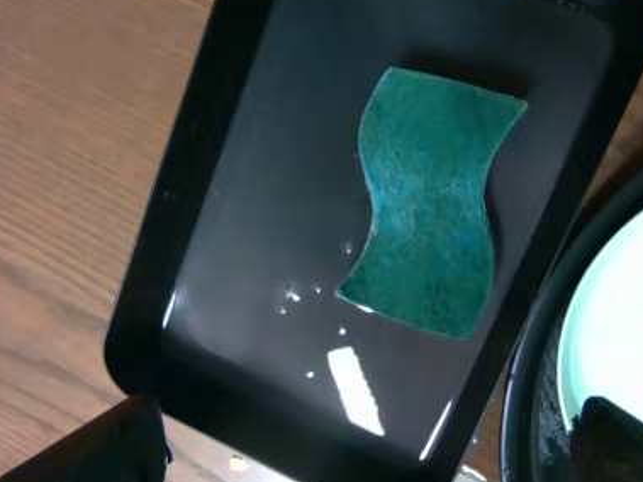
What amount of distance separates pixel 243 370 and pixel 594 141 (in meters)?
0.22

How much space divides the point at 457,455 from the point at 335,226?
0.13 metres

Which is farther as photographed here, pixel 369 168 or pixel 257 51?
pixel 257 51

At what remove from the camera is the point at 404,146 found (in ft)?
0.82

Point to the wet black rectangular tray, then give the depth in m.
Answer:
(246, 229), 0.307 m

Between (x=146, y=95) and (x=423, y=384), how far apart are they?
8.64 inches

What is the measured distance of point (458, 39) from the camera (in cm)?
26.4

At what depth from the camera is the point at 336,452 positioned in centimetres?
30.1

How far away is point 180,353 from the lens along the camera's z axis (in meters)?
0.33

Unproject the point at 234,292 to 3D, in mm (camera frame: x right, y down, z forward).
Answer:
(-47, 29, 313)

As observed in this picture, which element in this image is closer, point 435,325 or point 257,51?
point 435,325

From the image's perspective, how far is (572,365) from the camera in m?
0.26

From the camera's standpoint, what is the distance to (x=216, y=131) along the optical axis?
0.29 meters

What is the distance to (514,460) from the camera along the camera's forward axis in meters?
0.27

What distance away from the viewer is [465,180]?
0.24 m

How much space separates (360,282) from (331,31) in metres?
0.13

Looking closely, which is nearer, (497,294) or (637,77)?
(637,77)

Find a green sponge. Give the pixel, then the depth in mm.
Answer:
[435,202], 250 mm

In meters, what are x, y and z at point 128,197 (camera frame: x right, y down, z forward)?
(-0.110, -0.025, 0.325)
